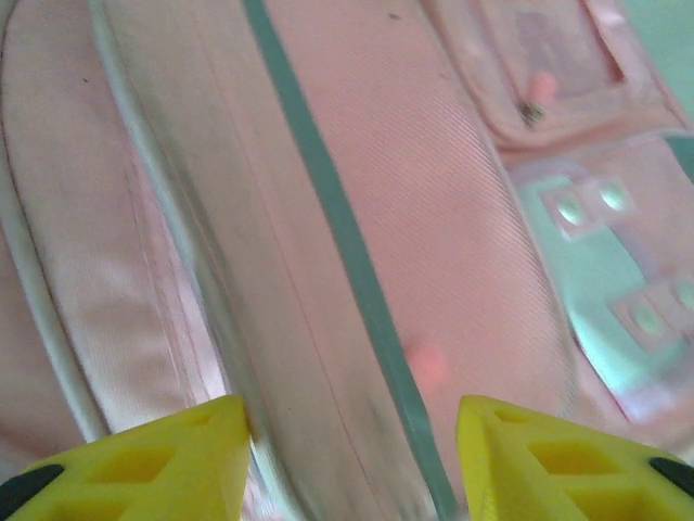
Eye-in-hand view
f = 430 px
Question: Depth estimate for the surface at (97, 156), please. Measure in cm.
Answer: 13.1

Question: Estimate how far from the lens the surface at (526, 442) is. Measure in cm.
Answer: 6.9

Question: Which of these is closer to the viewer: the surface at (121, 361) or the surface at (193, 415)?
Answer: surface at (193, 415)

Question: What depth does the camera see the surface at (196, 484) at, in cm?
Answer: 6.4

